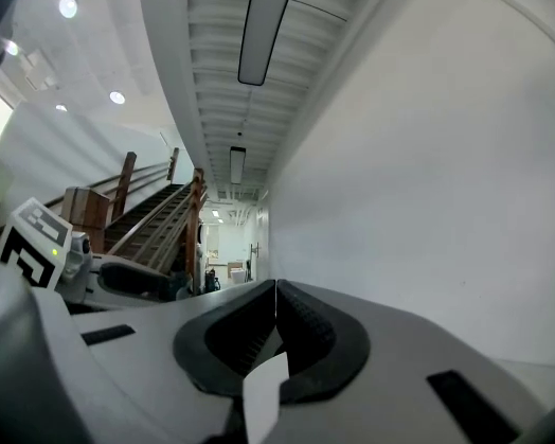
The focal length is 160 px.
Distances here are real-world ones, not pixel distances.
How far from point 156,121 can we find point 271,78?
13.197 feet

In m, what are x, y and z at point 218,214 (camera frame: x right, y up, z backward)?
(-1.603, 0.188, -4.225)

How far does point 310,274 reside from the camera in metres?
1.288

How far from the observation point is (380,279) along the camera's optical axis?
0.626 meters

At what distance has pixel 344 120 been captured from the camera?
81.1cm

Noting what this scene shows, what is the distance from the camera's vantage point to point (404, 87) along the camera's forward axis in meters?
0.409

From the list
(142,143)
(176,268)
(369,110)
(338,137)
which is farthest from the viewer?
(142,143)

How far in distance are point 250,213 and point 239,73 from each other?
3.552 meters

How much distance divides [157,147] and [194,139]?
280.0 cm

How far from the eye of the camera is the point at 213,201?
13.405 feet

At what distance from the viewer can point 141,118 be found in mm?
2938

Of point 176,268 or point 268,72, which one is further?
point 176,268

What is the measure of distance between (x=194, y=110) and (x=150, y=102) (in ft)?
9.047

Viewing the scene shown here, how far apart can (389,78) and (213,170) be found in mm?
3233

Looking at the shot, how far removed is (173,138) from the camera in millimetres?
4133

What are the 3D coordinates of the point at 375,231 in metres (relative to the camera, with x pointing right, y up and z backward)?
(0.445, -0.049, -0.665)

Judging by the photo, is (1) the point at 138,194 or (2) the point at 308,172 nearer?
(2) the point at 308,172

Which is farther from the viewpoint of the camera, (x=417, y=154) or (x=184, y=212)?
(x=184, y=212)

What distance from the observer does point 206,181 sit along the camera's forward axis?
3.139 meters

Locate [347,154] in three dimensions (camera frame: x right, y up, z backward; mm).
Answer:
(405, 383, -822)

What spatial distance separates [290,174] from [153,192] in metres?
3.670

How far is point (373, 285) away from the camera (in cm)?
66.7

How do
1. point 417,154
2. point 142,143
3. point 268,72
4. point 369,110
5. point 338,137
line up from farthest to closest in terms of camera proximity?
point 142,143 > point 268,72 > point 338,137 > point 369,110 > point 417,154
